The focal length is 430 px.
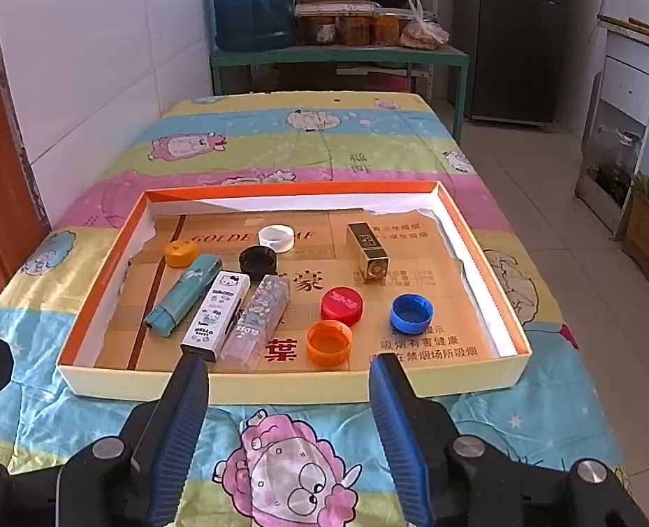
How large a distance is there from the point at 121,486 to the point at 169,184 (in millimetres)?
462

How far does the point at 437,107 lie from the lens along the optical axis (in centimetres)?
228.5

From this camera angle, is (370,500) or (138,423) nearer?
(138,423)

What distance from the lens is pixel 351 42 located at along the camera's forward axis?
4.049ft

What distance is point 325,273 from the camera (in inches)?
13.60

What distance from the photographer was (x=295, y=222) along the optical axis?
1.347 ft

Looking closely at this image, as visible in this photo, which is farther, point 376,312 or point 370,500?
point 376,312

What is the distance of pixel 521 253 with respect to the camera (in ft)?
1.248

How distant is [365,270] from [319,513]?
7.45 inches

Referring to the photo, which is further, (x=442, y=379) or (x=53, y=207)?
(x=53, y=207)

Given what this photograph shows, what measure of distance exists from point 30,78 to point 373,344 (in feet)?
1.433

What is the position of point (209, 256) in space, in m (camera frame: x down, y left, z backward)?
(-0.005, 0.093, -0.340)

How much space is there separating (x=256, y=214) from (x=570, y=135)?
2418mm

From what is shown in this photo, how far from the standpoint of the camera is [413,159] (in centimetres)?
54.3

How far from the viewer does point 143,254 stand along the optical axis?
0.362m

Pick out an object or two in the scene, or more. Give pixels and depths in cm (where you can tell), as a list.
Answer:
- white Hello Kitty lighter [219, 314]: 29.1 cm
- teal lighter [182, 301]: 30.2 cm
- clear patterned lighter [258, 322]
- shallow orange-rimmed cardboard tray [481, 265]: 32.0 cm
- gold box [367, 252]: 33.4 cm

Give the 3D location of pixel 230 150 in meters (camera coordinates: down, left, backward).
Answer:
(-0.154, 0.127, -0.560)

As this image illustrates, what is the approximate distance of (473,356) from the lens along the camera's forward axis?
0.281 meters
